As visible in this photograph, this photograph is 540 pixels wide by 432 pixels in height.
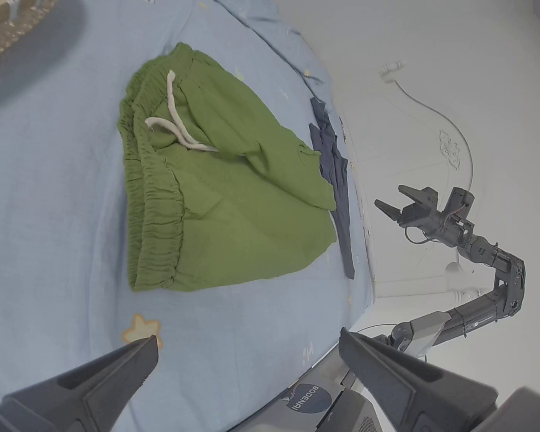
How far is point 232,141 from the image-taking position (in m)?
0.23

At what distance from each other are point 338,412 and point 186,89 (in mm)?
431

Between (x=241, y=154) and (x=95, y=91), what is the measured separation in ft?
0.59

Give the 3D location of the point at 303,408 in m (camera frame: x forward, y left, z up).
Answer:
(0.196, -0.054, -0.260)

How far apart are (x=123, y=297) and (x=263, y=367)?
0.20 meters

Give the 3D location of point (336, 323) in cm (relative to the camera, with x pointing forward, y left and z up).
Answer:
(46.3, -17.9, -27.5)

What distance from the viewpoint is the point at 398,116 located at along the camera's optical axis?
100.6 centimetres

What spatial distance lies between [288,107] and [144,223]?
0.52 metres

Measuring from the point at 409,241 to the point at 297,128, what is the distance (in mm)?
765

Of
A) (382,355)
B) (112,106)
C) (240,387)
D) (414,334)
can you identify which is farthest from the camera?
(414,334)

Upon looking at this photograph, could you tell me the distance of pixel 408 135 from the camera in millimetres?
956

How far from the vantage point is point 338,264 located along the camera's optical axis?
546 mm

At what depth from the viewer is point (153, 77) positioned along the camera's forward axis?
0.490ft

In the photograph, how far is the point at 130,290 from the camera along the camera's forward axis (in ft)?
0.42

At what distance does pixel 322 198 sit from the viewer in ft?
1.59

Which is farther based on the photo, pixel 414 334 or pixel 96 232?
pixel 414 334

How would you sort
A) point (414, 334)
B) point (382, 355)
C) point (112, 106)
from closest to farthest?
point (382, 355) → point (112, 106) → point (414, 334)

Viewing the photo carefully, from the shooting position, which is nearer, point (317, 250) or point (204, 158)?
point (204, 158)

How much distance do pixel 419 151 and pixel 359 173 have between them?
1.162 ft

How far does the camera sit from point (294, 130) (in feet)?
1.66

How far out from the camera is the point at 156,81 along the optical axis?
15.1 centimetres

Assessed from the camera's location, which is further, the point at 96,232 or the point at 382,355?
the point at 96,232

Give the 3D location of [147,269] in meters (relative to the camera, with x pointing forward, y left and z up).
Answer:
(0.116, 0.083, -0.035)
